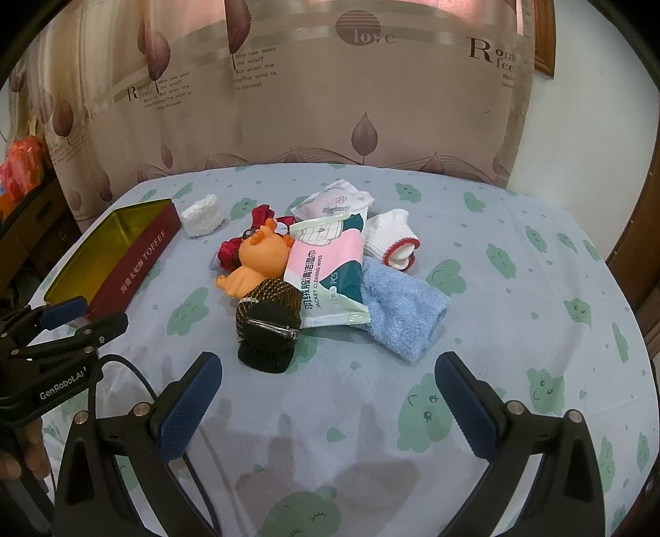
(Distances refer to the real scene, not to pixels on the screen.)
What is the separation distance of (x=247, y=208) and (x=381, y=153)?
28.5 centimetres

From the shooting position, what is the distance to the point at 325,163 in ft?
1.603

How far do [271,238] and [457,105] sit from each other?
405 mm

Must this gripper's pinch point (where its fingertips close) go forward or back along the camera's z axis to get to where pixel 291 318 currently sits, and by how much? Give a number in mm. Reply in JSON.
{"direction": "forward", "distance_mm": 73}

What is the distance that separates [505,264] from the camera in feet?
0.928

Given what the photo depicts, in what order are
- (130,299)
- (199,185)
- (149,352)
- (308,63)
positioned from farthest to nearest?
(199,185)
(308,63)
(130,299)
(149,352)

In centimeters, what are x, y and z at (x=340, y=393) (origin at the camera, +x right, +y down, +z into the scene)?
(0.9, 8.9, 18.7)

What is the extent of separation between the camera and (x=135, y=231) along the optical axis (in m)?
0.380

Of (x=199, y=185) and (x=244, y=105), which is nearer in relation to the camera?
(x=244, y=105)

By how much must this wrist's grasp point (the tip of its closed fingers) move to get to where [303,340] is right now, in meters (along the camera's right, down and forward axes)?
(-0.024, 0.017, 0.093)

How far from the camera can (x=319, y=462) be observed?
0.149 metres

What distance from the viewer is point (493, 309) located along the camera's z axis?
23.6cm

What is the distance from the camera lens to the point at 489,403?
0.214 ft

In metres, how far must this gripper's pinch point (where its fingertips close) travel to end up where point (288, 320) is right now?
0.079

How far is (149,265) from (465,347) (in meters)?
0.401

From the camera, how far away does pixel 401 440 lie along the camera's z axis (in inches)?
6.19

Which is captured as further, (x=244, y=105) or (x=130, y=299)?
(x=244, y=105)

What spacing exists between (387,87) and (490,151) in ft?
0.766

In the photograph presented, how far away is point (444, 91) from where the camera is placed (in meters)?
0.318

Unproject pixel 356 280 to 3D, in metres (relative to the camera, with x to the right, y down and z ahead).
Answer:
(0.023, 0.000, 0.212)

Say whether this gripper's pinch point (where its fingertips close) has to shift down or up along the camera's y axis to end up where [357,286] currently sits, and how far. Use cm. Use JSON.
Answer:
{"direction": "up", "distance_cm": 3.1}

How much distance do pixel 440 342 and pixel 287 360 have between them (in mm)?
138

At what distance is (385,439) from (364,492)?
0.145 ft

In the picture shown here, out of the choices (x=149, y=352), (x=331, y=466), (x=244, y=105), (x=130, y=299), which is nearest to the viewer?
(x=331, y=466)

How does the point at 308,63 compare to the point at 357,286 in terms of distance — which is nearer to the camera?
the point at 357,286

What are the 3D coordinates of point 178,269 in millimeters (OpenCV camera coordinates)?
(-198, -15, 295)

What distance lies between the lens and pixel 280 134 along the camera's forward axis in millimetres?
453
